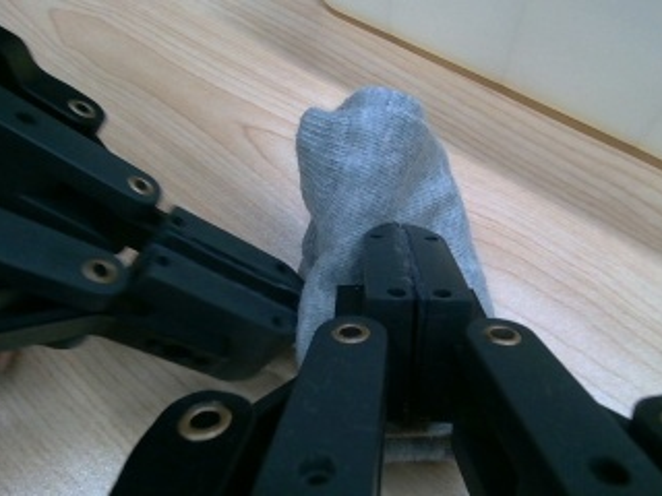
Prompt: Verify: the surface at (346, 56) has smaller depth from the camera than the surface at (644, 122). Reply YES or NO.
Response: NO

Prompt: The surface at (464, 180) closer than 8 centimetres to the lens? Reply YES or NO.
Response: NO

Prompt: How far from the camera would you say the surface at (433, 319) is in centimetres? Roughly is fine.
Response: Looks like 7 centimetres.

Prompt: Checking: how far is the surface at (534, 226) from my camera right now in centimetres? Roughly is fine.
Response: Its depth is about 14 centimetres.

